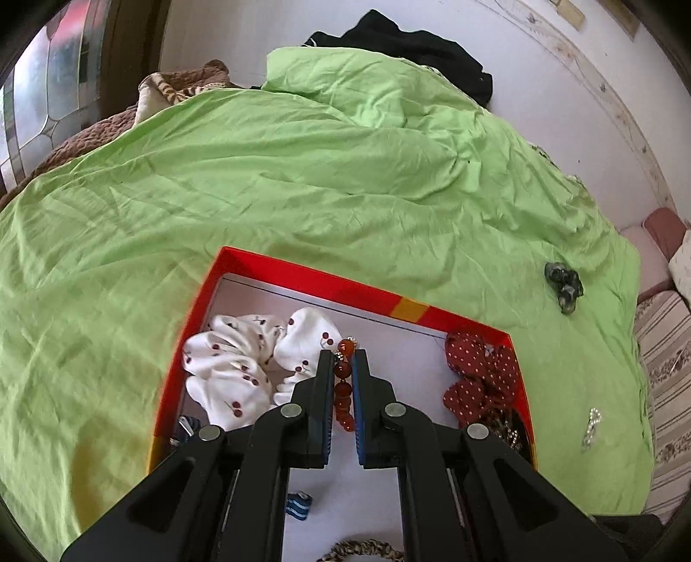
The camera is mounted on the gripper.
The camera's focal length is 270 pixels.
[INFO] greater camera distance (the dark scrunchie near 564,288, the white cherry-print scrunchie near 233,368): The dark scrunchie
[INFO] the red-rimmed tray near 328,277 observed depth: 171mm
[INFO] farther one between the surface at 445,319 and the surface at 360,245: The surface at 360,245
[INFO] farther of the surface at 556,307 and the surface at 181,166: The surface at 556,307
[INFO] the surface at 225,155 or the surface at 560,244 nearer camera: The surface at 225,155
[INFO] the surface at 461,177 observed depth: 379mm
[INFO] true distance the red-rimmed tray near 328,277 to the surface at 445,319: 103mm
